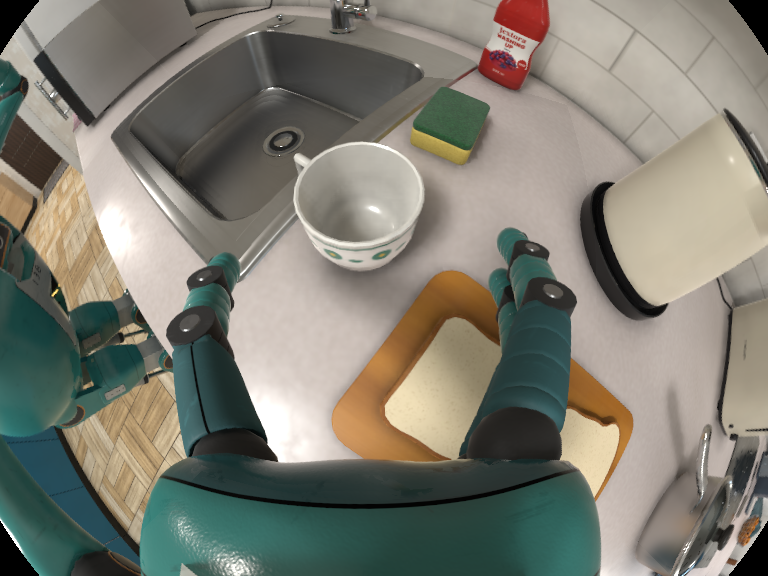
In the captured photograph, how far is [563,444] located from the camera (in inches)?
6.68

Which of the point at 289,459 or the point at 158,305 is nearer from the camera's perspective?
the point at 289,459

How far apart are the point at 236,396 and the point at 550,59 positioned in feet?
1.916

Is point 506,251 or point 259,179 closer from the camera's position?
point 506,251

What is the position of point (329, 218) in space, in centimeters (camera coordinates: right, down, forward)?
(-4.7, -5.9, 22.3)

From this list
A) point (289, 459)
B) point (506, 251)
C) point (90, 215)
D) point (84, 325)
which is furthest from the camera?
point (90, 215)

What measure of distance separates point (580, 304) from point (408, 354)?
185 mm

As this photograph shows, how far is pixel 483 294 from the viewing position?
0.216 metres

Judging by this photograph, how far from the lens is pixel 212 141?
472 mm

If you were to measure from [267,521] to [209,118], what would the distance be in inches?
28.60

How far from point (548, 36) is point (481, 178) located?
352 mm

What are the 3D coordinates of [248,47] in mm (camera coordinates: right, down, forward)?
(-313, -556, 392)

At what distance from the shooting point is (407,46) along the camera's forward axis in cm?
33.1

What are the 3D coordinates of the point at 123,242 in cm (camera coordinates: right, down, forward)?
(-32.5, -5.7, 22.2)

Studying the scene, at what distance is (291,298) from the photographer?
0.215m

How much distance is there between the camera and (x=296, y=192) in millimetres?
159

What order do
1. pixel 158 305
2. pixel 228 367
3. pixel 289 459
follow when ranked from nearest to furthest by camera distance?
pixel 228 367 < pixel 289 459 < pixel 158 305

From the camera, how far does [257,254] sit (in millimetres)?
220

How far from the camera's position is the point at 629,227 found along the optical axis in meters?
0.181

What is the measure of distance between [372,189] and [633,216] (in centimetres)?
25.3

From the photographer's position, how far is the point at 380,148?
0.568ft

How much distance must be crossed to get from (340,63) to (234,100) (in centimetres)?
30.1
